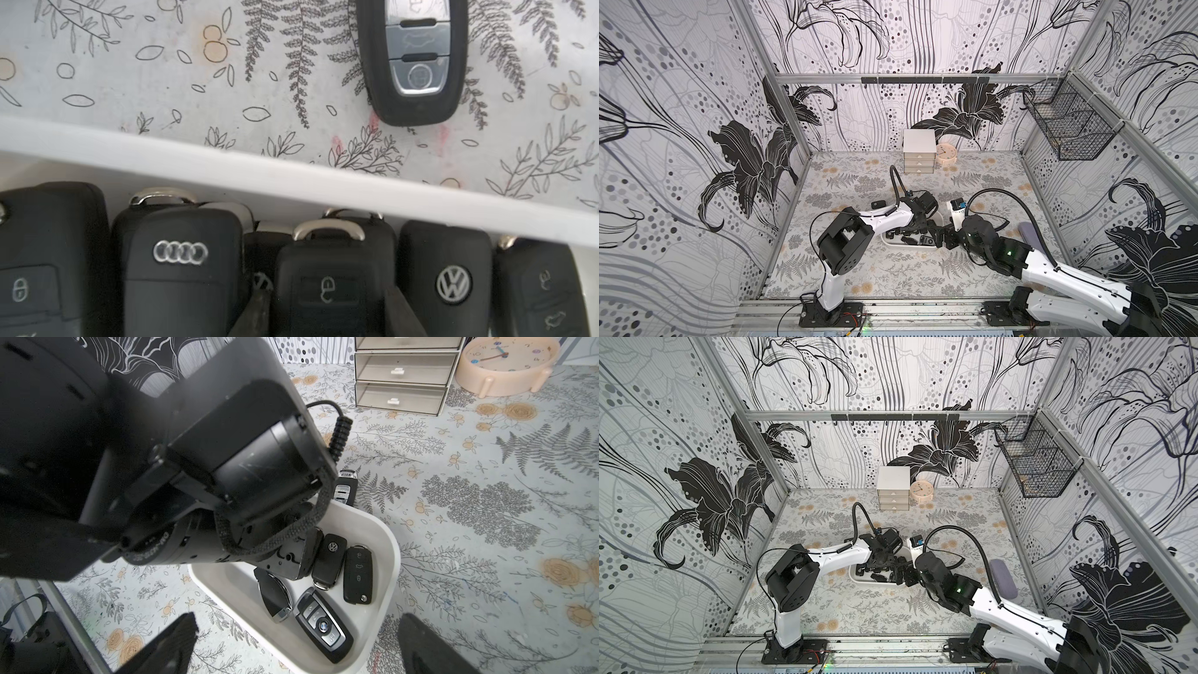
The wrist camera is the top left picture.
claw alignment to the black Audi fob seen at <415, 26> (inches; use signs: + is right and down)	1.3, -2.9
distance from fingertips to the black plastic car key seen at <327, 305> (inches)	0.7
